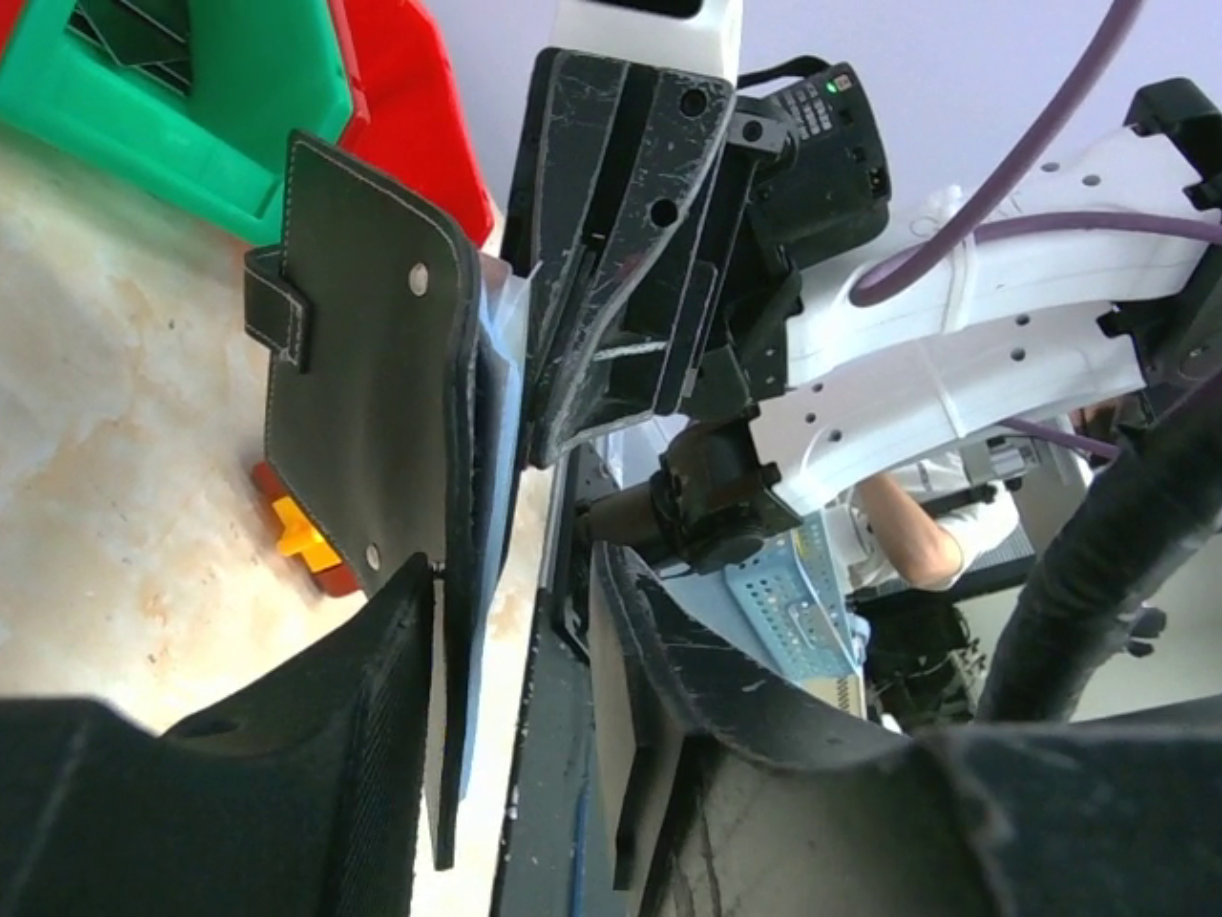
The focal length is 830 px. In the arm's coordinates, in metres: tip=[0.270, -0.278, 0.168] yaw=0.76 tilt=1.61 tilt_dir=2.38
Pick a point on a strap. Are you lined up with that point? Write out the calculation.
Strap: at (275, 304)
Where the gripper would land if lowered vertically: (27, 767)
Offset right in the image ≈ -0.046 m (measured parallel to the ground, though from here the point appears right of the landing spot)
Offset up in the image ≈ 0.050 m
Image right, in the arm's axes = (cos(yaw), sin(yaw)) = (cos(0.76), sin(0.76)) = (0.725, 0.689)
Image up, in the arm's axes = (-sin(yaw), cos(yaw)) = (-0.689, 0.725)
Move = offset right * image right + offset up * image up = -0.046 * (0.725, 0.689) + 0.050 * (-0.689, 0.725) = (-0.068, 0.005) m
Goal = tip + move = (0.270, -0.278) + (-0.068, 0.005) = (0.202, -0.273) m
Length of the move = sqrt((-0.068)^2 + 0.005^2) = 0.068 m
Lined up (within 0.02 m)? 0.068 >= 0.02, so no
